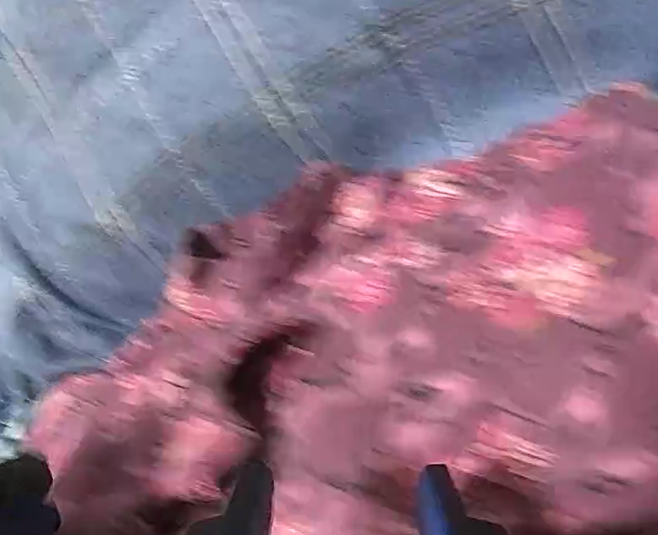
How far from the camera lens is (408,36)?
0.945 ft

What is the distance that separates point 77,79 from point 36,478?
0.926 feet

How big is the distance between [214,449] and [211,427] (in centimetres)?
1.6

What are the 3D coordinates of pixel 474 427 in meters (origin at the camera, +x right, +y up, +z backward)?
(0.041, -0.044, -0.138)

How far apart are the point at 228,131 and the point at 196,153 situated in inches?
1.20

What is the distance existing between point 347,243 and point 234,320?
0.261 ft

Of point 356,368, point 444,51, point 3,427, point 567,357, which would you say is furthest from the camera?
point 3,427

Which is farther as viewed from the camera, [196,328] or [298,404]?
[196,328]

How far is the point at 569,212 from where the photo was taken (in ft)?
0.567

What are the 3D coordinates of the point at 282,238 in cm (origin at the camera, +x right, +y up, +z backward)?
(-2.8, 1.8, -32.0)

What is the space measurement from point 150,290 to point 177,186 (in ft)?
0.311

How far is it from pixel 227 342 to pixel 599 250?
0.660ft

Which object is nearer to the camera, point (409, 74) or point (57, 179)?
point (409, 74)

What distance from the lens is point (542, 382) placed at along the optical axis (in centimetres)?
13.3

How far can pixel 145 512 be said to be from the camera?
0.223 m

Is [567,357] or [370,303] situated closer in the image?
[567,357]

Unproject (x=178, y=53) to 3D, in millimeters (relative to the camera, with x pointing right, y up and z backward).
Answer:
(-102, 150, -329)

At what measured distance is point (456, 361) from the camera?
0.163 m

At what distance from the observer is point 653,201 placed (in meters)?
0.148

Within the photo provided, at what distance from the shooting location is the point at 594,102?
22.3 cm

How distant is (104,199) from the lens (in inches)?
15.27

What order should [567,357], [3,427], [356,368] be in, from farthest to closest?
[3,427] > [356,368] > [567,357]

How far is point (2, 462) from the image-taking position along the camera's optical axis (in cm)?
23.2
